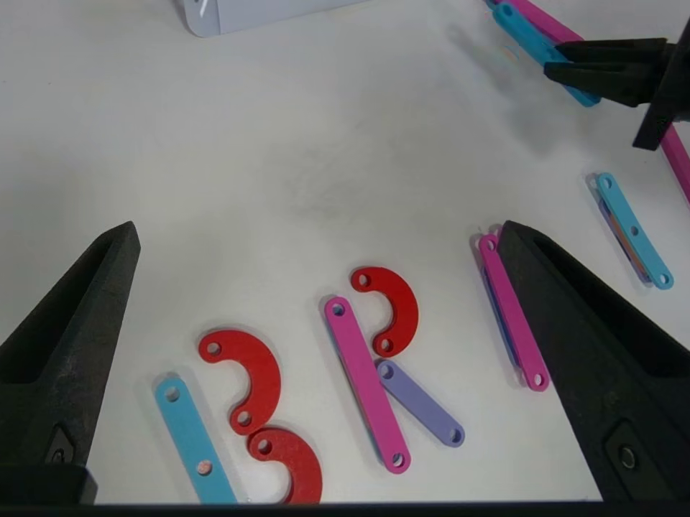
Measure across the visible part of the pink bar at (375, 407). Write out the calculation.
True size: about 13.0 cm
Endpoints: (333, 298), (400, 472)
Size in pixels = sqrt((400 - 333)^2 + (472 - 298)^2) = 186 px
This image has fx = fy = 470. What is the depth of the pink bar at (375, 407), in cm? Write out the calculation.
Distance from the camera = focal length * true size / size in pixels = 470 * 13.0 / 186 = 32.8 cm
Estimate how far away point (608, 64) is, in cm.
35.7
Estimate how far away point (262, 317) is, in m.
0.329
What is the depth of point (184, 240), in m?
0.327
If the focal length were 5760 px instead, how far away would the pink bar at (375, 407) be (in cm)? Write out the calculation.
Distance from the camera = focal length * true size / size in pixels = 5760 * 13.0 / 186 = 402.6 cm
